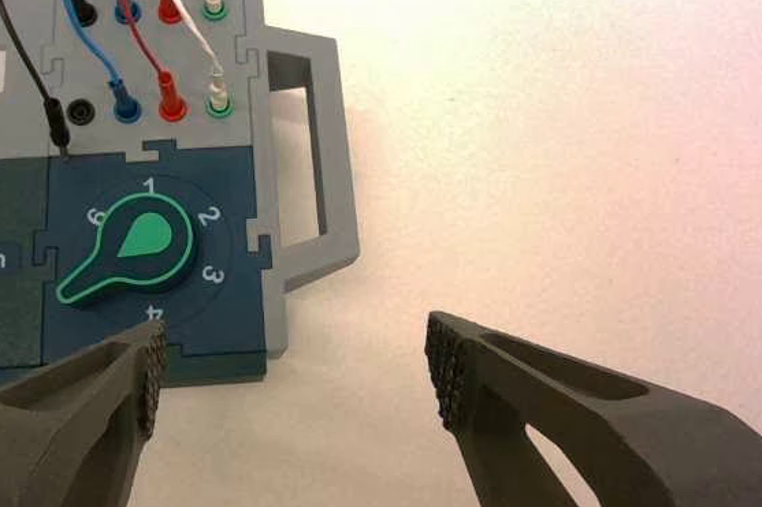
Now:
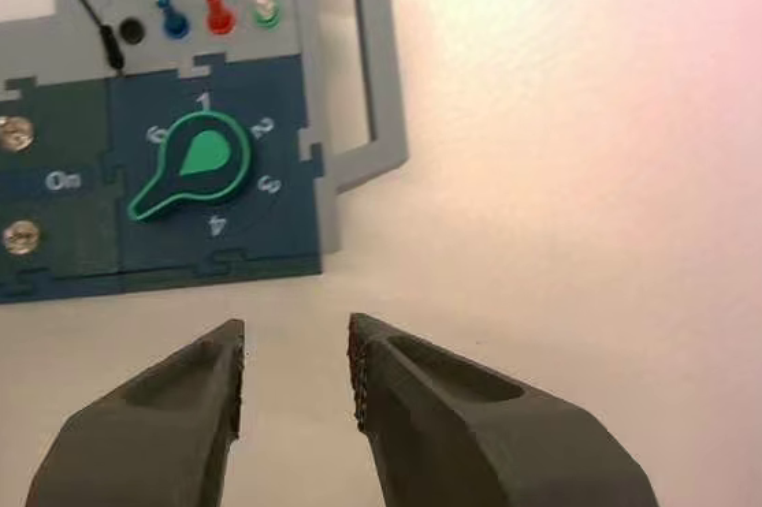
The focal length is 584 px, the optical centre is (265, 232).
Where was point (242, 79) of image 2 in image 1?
[191, 167]
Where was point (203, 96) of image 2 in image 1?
[149, 180]
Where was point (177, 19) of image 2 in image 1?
[128, 103]
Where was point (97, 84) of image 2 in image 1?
[39, 162]
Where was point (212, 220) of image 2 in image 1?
[148, 310]
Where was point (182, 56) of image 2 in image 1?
[131, 140]
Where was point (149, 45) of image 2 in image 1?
[98, 127]
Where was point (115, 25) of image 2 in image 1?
[64, 104]
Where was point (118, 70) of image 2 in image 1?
[62, 148]
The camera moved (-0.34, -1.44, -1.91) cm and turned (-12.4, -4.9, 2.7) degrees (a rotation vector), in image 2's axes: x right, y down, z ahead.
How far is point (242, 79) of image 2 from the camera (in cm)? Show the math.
In image 1: (191, 167)
Lens distortion: small
Corrected for the turn = (191, 167) rotated by (12.4, 4.9, -2.7) degrees = (233, 37)
Disparity in y = 37 − 79 = -42 px
Pixels from centre = 37 − 232 = -195 px
Depth = (focal length × move down − pixels from centre × move ahead) ÷ disparity = (584 × (-1.44) − (-195) × (-1.91)) ÷ (-42) = (-840.96 − 372.45) ÷ (-42) = -1213.41 ÷ (-42) = 28.9 cm
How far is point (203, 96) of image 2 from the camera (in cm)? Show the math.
In image 1: (149, 180)
Lens distortion: small
Corrected for the turn = (149, 180) rotated by (12.4, 4.9, -2.7) degrees = (191, 54)
Disparity in y = 54 − 96 = -42 px
Pixels from centre = 54 − 232 = -178 px
Depth = (focal length × move down − pixels from centre × move ahead) ÷ disparity = (584 × (-1.44) − (-178) × (-1.91)) ÷ (-42) = (-840.96 − 339.98) ÷ (-42) = -1180.94 ÷ (-42) = 28.1 cm
